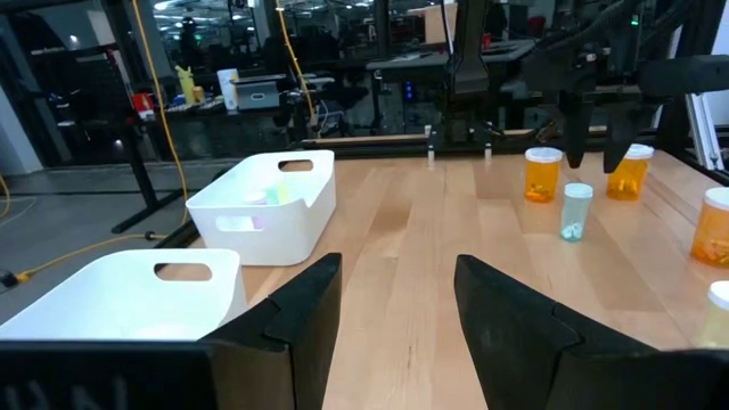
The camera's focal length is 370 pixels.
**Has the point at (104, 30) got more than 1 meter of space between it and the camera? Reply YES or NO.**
YES

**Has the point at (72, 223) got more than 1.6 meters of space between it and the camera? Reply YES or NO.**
YES

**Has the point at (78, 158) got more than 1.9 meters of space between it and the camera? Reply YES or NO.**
YES

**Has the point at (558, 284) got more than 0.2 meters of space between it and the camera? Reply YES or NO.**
YES

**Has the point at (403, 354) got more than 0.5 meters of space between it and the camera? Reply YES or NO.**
NO

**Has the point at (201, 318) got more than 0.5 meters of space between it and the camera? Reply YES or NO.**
NO

